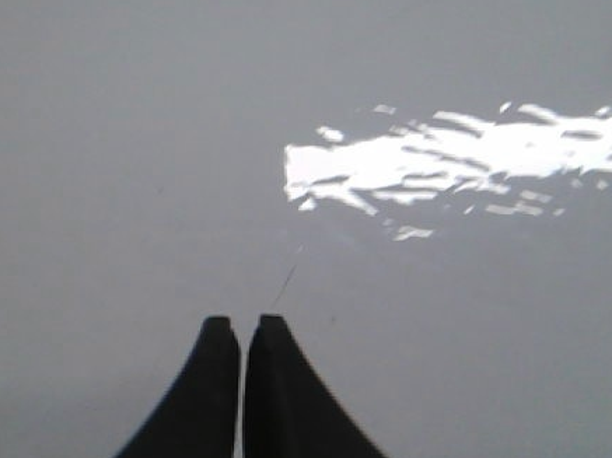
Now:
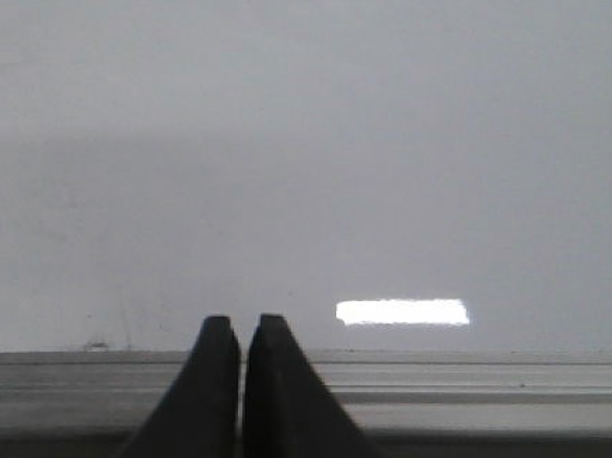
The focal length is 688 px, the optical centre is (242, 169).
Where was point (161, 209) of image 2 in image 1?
out of view
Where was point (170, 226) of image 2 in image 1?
out of view
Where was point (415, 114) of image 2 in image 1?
out of view
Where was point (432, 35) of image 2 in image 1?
hidden
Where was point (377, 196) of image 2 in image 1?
out of view
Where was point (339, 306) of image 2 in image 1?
out of view
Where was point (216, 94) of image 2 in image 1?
out of view
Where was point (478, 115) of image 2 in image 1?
out of view
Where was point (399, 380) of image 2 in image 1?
out of view
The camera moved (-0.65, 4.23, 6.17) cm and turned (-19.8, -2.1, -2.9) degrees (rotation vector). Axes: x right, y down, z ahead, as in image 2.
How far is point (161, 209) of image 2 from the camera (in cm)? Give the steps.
In image 1: out of view, so can't triangulate
Depth by eye ≈ 17.8 cm
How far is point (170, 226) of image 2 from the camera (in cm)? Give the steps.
In image 1: out of view, so can't triangulate
Depth by eye ≈ 17.7 cm
